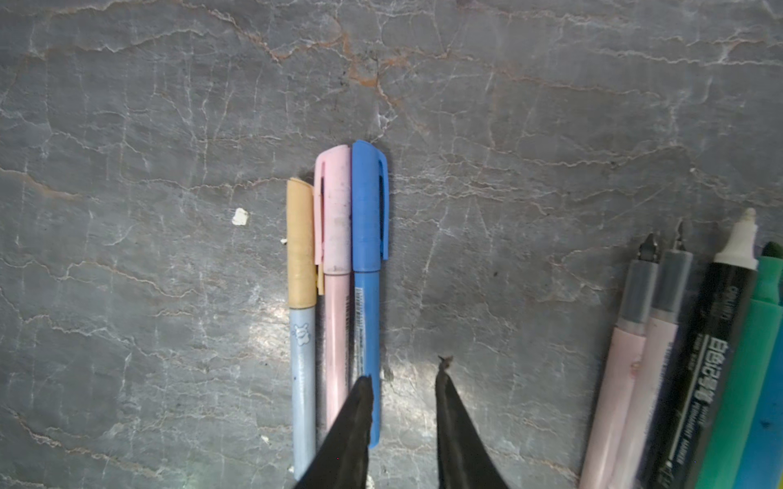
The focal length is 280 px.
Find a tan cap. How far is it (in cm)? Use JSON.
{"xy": [300, 241], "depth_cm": 13.1}
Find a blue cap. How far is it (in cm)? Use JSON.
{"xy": [368, 202], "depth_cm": 13.0}
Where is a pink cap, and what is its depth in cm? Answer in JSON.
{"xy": [335, 206], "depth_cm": 12.9}
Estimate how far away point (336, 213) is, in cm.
12.9
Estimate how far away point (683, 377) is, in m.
0.13
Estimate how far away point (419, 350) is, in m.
0.14
